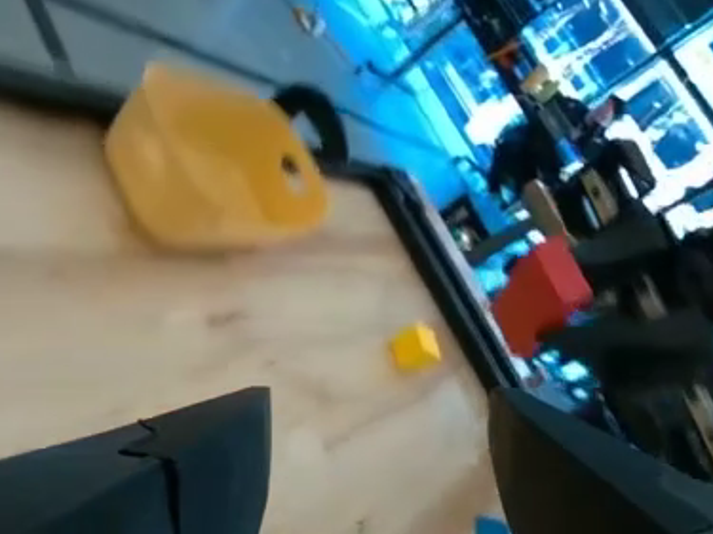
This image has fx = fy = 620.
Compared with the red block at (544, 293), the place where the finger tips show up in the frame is lower.
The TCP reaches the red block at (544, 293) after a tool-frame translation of 8.4 cm to the right, 2.9 cm down and 15.7 cm forward.
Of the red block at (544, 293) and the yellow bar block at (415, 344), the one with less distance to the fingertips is the red block.
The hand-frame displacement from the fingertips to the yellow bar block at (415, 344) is 6.7 cm to the right, 15.7 cm down and 40.1 cm forward.
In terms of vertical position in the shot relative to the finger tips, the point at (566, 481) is further down.
